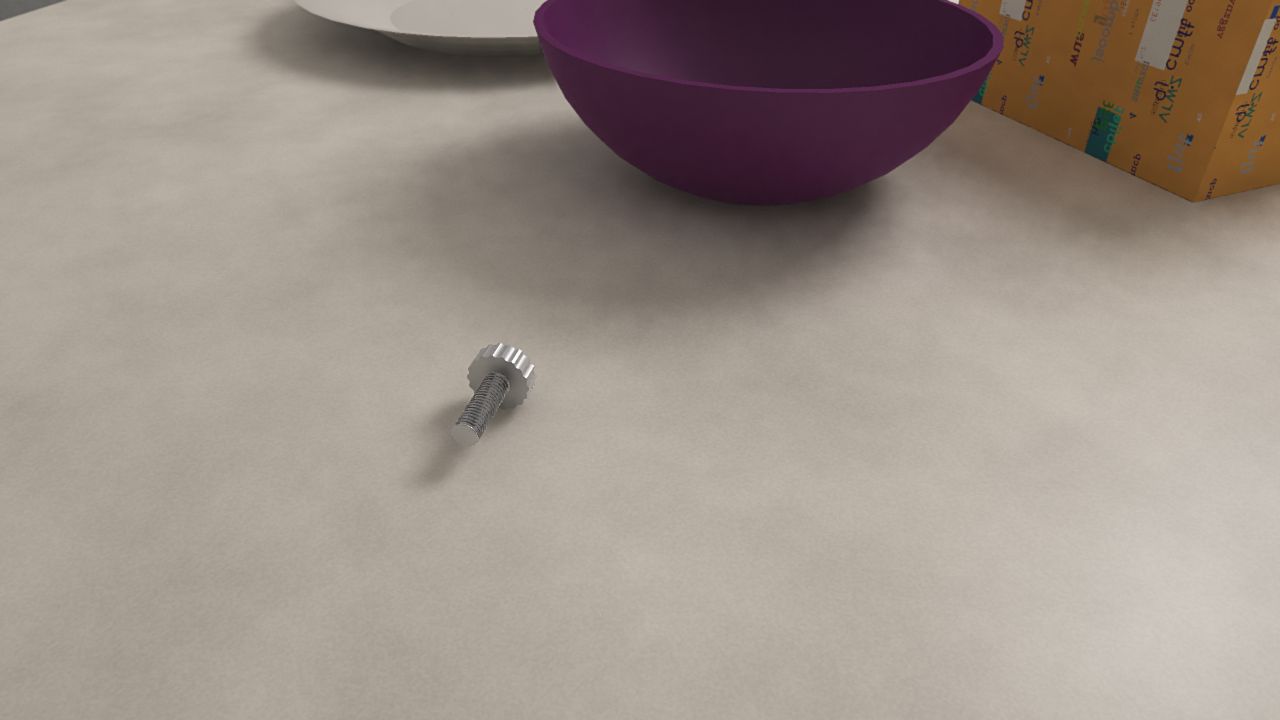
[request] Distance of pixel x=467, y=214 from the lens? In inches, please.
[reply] about 11.2 in
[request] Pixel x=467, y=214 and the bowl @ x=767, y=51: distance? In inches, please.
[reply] about 5.7 in
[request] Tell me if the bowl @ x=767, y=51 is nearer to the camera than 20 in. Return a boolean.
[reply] true
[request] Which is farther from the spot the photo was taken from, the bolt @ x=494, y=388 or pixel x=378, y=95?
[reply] pixel x=378, y=95
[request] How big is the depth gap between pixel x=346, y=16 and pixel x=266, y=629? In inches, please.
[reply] about 10.8 in
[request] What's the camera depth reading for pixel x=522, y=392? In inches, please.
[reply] about 7.9 in
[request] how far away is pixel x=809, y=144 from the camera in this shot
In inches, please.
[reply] about 9.7 in
